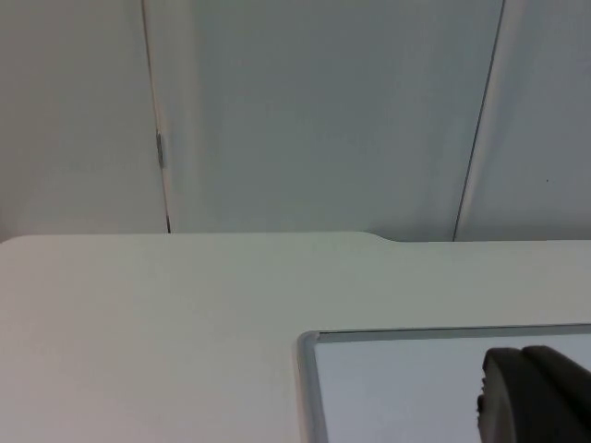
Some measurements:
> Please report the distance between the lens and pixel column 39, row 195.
About 73.2 cm
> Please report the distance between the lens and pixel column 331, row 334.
About 59.3 cm
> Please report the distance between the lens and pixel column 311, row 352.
About 56.9 cm
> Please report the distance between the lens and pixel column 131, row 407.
About 50.3 cm
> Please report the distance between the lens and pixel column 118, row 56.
About 63.6 cm
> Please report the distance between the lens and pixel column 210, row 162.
About 72.3 cm
